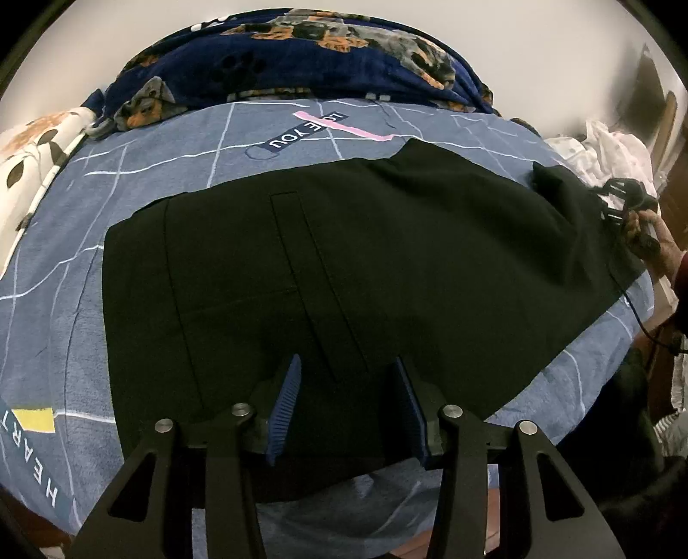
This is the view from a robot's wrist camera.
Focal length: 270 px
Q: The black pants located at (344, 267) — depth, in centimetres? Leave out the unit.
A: 14.0
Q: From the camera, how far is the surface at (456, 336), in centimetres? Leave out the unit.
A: 13.7
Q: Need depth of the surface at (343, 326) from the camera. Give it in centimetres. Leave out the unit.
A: 12.8
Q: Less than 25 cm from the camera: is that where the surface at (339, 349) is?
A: Yes.
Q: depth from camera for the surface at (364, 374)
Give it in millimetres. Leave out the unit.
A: 120
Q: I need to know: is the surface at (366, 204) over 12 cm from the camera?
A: Yes.
